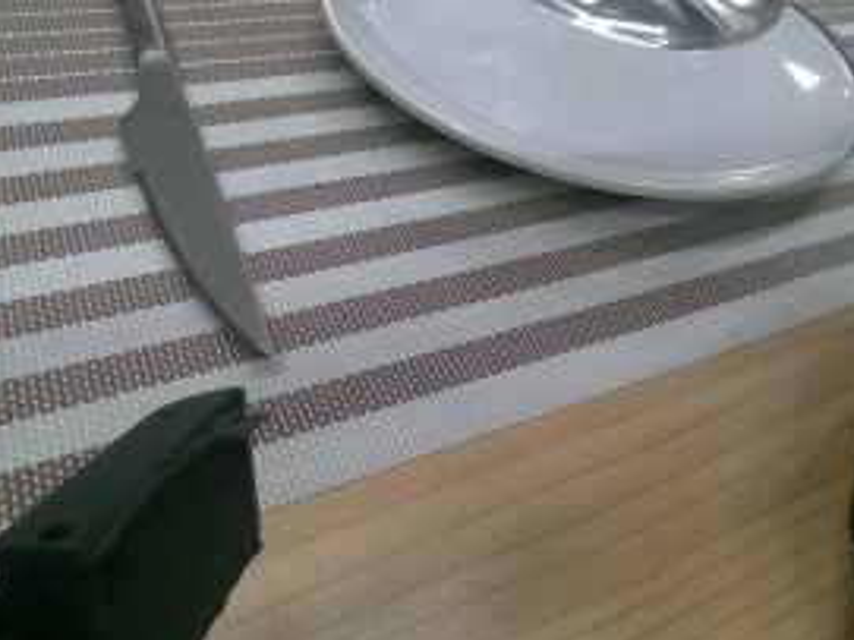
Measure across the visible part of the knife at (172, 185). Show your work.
True size ~ 1.9 cm
Opposite edges: (145, 196), (214, 171)
Apparent size = sqrt((214 - 145)**2 + (196 - 171)**2) = 73 px
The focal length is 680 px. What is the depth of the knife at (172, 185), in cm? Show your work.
Depth = focal length * true size / apparent size = 680 * 1.9 / 73 = 17.7 cm
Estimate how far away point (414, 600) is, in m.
0.129
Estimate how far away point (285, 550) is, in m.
0.131
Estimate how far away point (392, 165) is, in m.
0.207
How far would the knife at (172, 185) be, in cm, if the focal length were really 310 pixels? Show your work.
Depth = focal length * true size / apparent size = 310 * 1.9 / 73 = 8.1 cm
